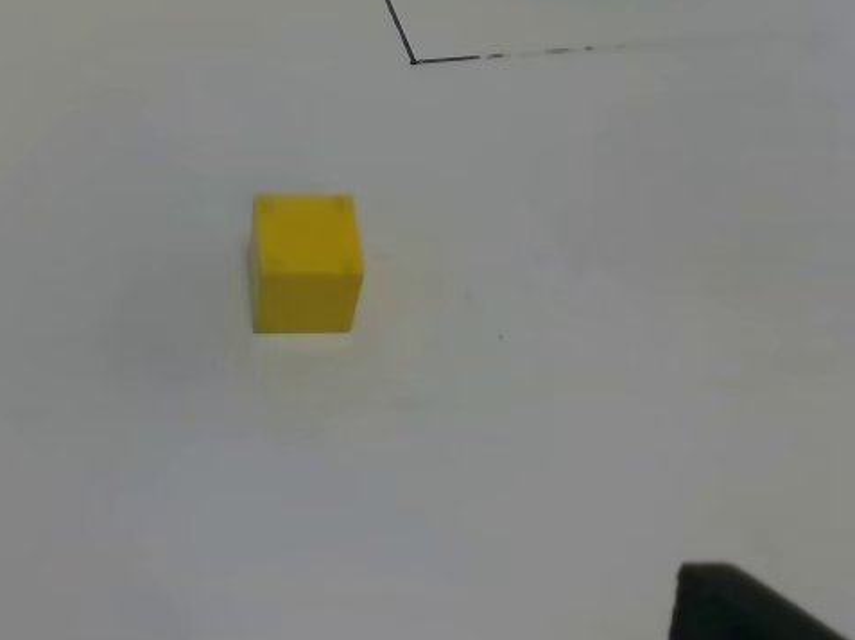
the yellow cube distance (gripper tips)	293 millimeters
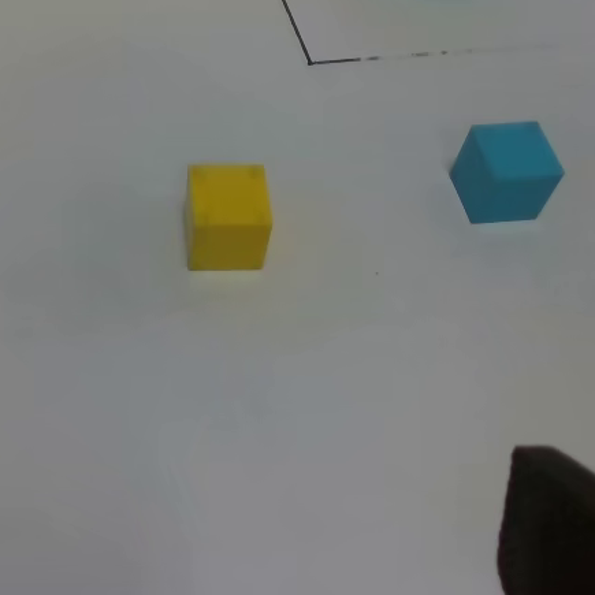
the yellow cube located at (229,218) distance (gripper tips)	293 millimeters
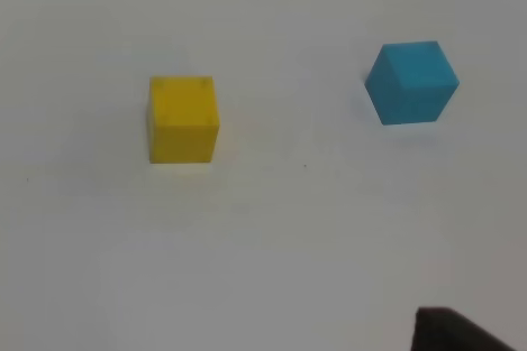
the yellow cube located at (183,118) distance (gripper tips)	294 millimeters
